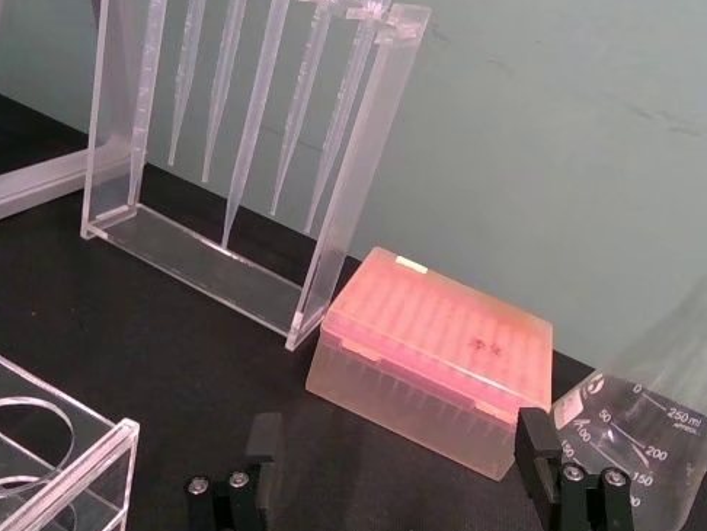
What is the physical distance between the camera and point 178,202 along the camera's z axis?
42.8 centimetres

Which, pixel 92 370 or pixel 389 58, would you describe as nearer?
pixel 389 58

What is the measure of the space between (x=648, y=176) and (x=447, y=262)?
0.253 meters

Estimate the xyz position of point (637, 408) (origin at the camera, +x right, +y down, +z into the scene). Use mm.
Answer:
(137, 68, 274)

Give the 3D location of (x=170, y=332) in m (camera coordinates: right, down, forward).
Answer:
(-0.099, 0.036, 0.313)

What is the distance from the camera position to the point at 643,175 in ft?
2.032

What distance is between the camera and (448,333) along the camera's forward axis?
0.301 metres

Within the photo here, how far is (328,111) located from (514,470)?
510 mm

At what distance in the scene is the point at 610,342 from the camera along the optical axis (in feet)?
2.363

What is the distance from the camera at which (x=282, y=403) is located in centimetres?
29.7

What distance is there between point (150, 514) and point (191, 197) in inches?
10.44

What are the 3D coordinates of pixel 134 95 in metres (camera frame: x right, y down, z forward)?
(-0.127, -0.099, 0.330)

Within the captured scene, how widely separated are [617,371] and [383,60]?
19.3cm

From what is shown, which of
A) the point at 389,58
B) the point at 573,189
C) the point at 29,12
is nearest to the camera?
the point at 389,58

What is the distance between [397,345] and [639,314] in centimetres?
52.2

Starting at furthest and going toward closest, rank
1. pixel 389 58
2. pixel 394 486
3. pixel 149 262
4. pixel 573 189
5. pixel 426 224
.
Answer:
pixel 426 224
pixel 573 189
pixel 149 262
pixel 394 486
pixel 389 58

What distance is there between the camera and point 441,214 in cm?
71.5

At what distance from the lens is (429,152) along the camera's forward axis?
686 mm

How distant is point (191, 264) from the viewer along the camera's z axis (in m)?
0.360

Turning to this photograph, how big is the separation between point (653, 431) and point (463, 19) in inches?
19.06

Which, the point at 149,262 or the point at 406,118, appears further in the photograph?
the point at 406,118

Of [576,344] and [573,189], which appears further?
[576,344]

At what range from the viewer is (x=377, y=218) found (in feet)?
2.453
